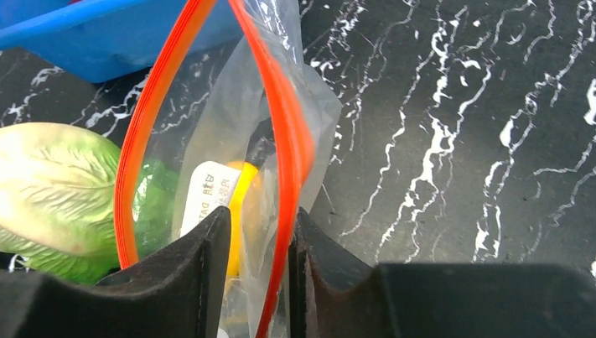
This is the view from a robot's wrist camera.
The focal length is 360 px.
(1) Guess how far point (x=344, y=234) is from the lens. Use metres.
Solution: 0.330 metres
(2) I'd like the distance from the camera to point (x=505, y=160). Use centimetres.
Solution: 33.3 centimetres
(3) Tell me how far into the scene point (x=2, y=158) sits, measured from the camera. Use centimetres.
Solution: 22.1 centimetres
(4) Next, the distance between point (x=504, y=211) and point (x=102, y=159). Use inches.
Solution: 13.0 inches
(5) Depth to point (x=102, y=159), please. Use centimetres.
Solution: 26.5 centimetres
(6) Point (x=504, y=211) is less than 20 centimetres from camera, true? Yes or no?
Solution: no
